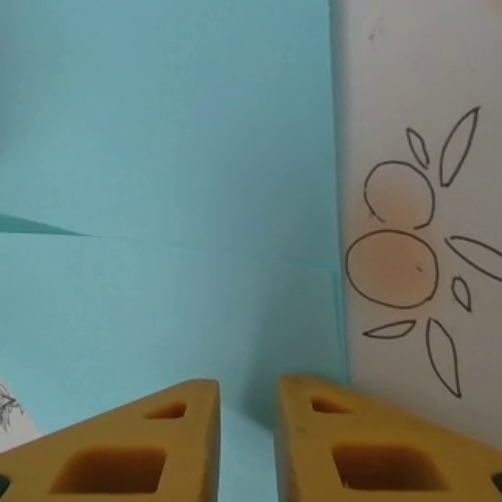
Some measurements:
the paper located at (90,322) lateral offset from the gripper axis ... 1 inch to the left.
forward gap from fingertips along the gripper's axis to the paper located at (90,322) ... 1 inch.
